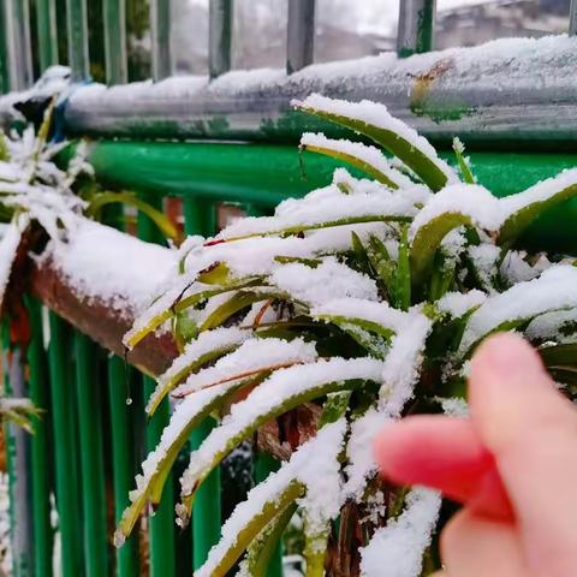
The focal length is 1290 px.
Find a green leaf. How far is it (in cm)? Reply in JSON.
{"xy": [391, 146], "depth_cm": 75.4}
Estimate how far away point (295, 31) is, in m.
1.068
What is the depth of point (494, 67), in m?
0.838
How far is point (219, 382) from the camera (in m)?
0.721
